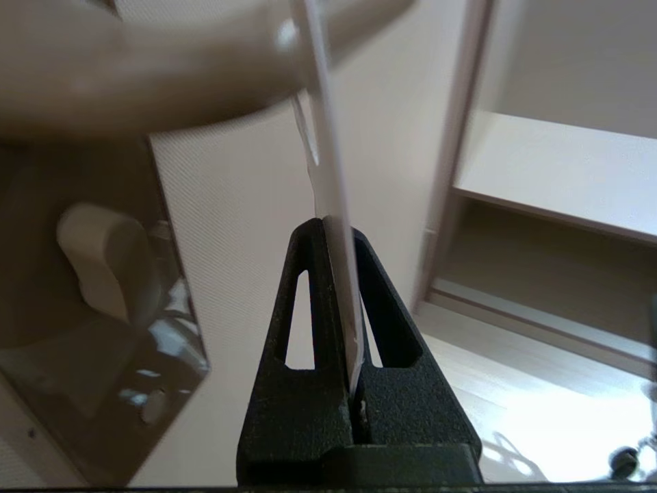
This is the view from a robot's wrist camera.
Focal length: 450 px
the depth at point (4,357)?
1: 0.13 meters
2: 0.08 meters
1
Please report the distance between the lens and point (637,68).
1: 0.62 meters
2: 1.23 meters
2
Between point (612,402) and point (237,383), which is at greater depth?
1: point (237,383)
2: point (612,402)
2
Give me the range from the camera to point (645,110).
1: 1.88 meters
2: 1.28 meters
2
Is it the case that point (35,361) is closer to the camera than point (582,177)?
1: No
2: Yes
2
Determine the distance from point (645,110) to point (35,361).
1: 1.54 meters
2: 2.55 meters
1
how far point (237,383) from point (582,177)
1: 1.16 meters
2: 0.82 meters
1
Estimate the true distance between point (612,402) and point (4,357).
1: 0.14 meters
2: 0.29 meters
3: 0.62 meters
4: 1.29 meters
4
